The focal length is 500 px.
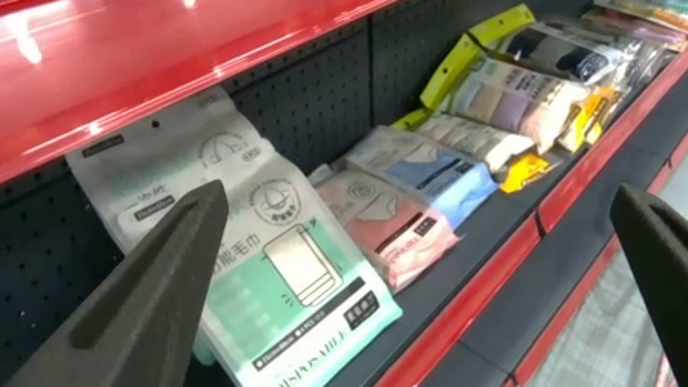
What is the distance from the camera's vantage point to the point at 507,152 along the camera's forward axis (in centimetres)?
70.9

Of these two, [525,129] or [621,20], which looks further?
[621,20]

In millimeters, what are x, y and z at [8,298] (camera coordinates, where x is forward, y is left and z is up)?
(514, 325, -103)

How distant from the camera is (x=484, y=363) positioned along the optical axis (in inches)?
36.52

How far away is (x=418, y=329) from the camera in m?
0.54

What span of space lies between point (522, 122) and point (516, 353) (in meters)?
0.46

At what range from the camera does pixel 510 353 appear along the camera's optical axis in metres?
0.94

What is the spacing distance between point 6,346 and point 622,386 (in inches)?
41.90

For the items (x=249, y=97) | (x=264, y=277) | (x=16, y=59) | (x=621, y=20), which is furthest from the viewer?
(x=621, y=20)

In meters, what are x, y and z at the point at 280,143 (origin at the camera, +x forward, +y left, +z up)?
(0.707, 0.086, 0.067)

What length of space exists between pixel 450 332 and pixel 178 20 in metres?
0.48

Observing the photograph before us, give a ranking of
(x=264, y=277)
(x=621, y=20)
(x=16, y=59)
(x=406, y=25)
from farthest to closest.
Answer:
(x=621, y=20)
(x=406, y=25)
(x=264, y=277)
(x=16, y=59)

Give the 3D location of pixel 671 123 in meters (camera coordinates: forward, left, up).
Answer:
(1.464, -0.990, 0.212)

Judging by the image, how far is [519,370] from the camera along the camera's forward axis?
36.43 inches

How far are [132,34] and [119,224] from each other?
0.39m

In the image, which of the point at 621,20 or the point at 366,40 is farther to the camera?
the point at 621,20

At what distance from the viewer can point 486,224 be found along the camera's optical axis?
65.2 centimetres

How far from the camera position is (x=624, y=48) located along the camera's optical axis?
34.90 inches

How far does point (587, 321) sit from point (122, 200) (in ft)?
3.32

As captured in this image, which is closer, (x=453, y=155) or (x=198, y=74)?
(x=198, y=74)

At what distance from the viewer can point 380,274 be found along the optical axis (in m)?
0.56

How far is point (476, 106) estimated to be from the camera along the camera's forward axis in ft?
2.62

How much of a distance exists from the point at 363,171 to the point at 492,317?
1.612 feet
